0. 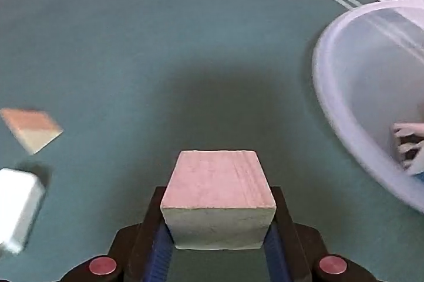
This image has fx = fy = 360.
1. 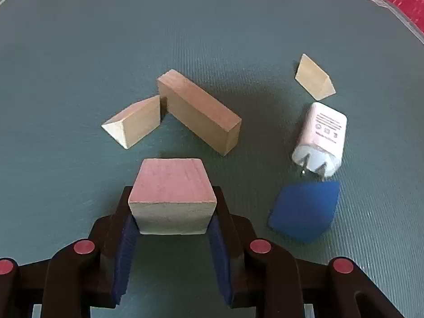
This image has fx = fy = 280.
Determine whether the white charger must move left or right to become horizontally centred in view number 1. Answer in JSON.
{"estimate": "left"}
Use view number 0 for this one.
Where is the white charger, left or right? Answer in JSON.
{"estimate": "left"}
